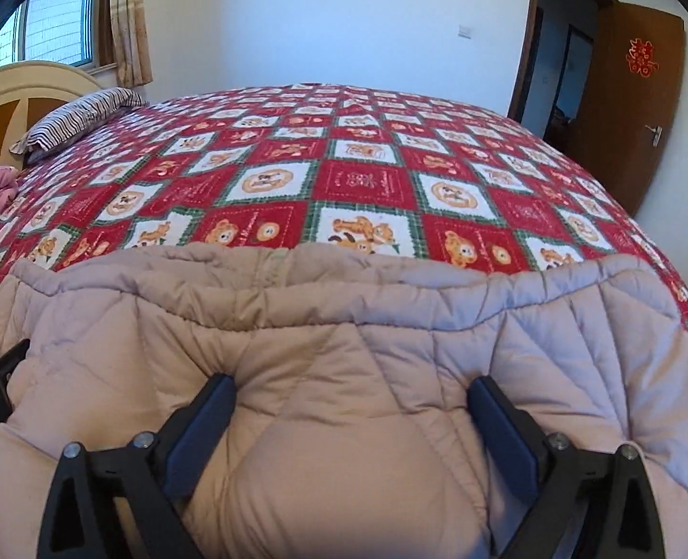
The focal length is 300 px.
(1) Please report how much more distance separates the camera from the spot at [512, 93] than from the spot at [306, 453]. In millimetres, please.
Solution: 1452 millimetres
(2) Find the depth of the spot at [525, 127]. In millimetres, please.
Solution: 2948 millimetres
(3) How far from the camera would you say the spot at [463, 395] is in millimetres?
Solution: 99 millimetres
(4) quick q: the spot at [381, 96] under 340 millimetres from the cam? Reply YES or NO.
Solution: NO
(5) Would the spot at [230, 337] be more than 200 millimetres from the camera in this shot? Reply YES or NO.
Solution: NO
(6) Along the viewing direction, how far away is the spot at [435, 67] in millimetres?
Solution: 1487 millimetres
